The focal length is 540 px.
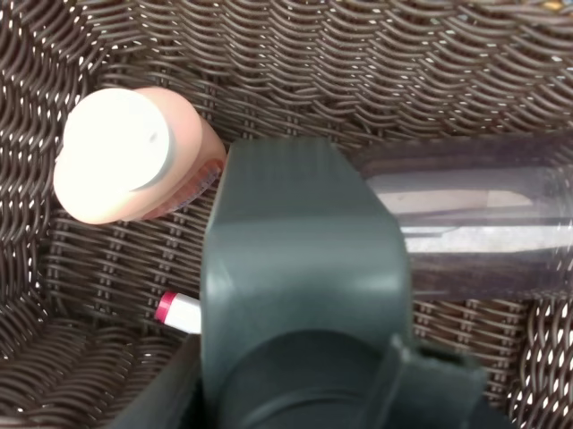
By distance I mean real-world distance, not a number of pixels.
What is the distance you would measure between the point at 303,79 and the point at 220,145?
52 mm

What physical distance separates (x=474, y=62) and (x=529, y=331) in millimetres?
132

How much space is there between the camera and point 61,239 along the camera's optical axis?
25.4 centimetres

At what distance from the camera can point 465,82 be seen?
22.8 centimetres

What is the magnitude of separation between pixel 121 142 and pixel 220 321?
3.30 inches

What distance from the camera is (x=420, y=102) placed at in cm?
24.7

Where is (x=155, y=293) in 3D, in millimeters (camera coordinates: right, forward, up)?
(-62, 257, -38)

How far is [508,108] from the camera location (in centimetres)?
23.8

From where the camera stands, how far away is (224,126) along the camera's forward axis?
258mm

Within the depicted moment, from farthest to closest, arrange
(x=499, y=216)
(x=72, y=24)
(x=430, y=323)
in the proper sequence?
(x=430, y=323)
(x=72, y=24)
(x=499, y=216)

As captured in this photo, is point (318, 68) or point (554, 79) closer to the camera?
point (554, 79)

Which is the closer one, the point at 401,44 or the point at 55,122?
the point at 401,44

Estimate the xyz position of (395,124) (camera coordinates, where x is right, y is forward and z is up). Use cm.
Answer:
(5.2, 26.0, 4.2)

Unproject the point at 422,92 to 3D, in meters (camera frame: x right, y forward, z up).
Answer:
(0.060, 0.241, 0.053)

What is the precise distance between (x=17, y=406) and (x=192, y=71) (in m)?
0.157

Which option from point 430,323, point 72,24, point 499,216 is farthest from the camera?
point 430,323

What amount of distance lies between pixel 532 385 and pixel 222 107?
19.4cm

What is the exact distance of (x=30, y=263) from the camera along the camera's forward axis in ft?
0.829

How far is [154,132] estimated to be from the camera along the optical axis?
0.154 m

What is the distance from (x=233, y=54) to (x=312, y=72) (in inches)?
1.43

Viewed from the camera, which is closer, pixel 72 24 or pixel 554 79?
pixel 554 79

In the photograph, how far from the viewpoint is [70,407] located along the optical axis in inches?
7.62

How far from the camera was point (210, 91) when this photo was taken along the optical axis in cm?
25.8
